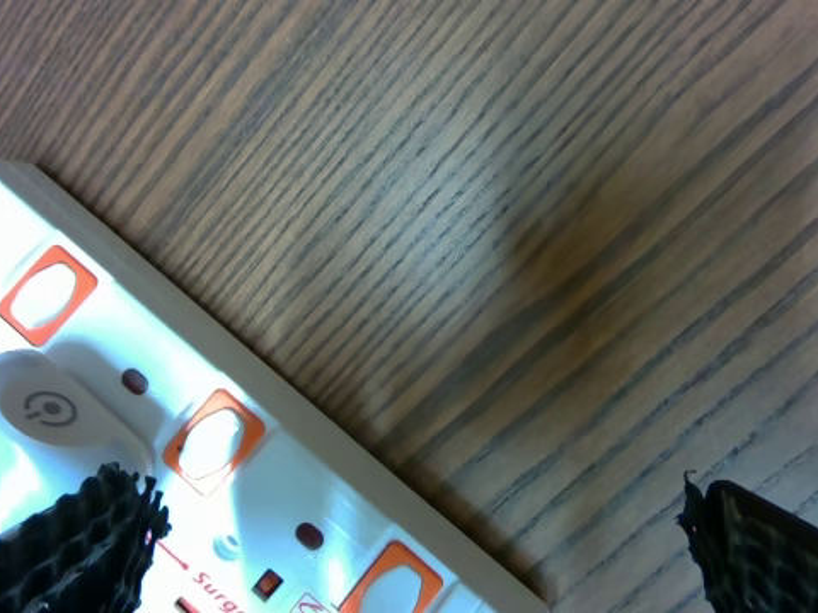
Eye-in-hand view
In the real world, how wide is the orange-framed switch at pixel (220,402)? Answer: 0.8 inches
